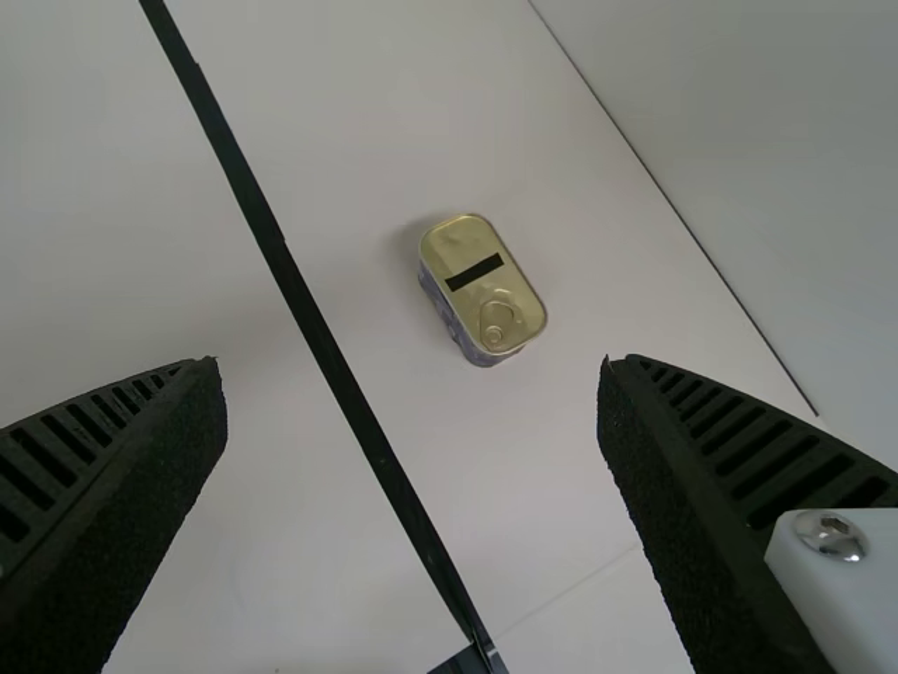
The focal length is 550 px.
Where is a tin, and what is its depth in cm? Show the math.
Pixel: (491, 309)
Opposite edges: (437, 226), (517, 351)
Apparent span = sqrt((517 - 437)^2 + (351 - 226)^2) = 148 px
Real span ≈ 10.2 cm
Depth = focal length * real span / apparent span = 550 * 10.2 / 148 = 37.9 cm
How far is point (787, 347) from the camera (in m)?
0.424
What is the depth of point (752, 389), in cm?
42.8
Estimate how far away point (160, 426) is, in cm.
9.0
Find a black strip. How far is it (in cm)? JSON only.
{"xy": [257, 211], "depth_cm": 41.7}
